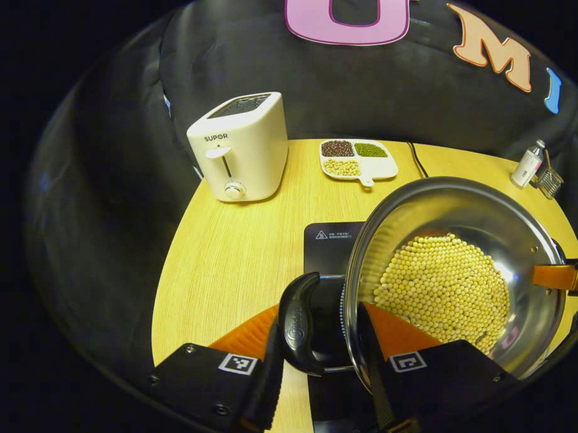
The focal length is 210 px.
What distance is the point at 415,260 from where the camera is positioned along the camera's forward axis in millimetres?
168

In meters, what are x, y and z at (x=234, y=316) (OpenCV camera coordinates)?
(-0.075, 0.144, 0.225)

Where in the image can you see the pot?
(511,241)

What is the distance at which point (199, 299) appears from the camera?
0.244 meters

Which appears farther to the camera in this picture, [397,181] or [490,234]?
[397,181]

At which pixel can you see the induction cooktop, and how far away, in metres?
(331, 238), 0.217 metres

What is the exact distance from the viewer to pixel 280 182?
1.184 ft

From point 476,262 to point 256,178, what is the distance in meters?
0.333

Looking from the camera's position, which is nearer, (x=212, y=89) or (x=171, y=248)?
(x=171, y=248)

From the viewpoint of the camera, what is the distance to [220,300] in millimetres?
241

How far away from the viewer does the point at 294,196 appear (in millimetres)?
348

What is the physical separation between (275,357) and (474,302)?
211 mm

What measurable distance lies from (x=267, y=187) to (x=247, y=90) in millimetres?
299

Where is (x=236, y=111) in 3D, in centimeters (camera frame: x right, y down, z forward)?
(-10.2, -20.9, 30.5)

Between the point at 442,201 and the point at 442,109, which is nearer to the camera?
the point at 442,201

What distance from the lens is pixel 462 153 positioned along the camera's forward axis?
39.7 cm

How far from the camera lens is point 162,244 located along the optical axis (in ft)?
1.668

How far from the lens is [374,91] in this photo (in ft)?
1.131

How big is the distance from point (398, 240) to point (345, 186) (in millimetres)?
193
